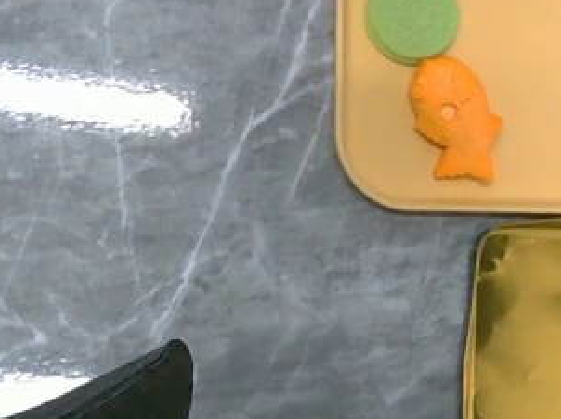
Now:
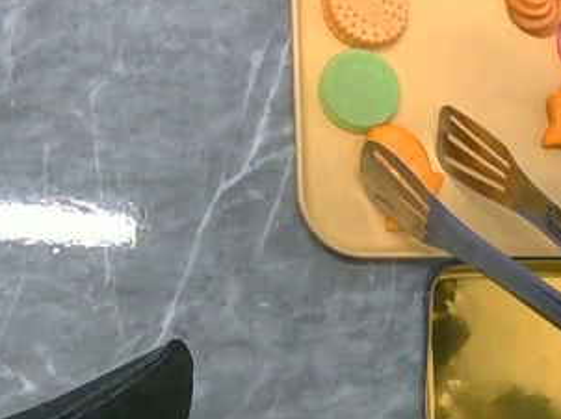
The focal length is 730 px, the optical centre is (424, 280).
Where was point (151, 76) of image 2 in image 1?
out of view
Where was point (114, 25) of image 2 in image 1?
out of view
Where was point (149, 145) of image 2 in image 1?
[170, 73]
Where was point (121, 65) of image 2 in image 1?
out of view
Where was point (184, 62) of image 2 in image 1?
out of view
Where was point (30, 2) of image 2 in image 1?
out of view
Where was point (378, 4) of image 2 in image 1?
out of view
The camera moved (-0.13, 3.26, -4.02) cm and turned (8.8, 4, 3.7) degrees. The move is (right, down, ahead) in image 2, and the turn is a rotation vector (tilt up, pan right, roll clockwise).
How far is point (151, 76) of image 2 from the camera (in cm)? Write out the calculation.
Match in image 1: out of view, so can't triangulate
Depth by eye ≈ 36.0 cm
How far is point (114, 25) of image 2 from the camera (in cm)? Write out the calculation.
Match in image 1: out of view, so can't triangulate
Depth by eye ≈ 35.5 cm
